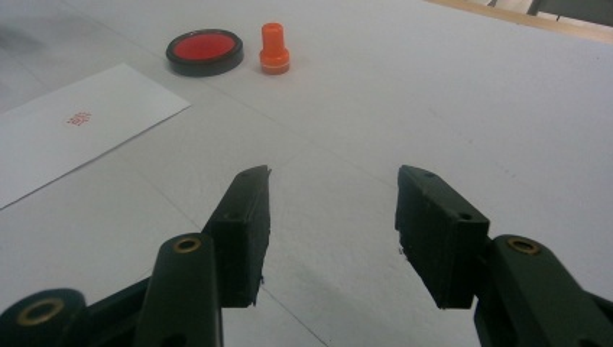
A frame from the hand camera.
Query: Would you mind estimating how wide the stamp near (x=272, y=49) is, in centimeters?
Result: around 2.1 centimeters
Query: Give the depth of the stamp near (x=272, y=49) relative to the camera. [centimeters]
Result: around 26.5 centimeters
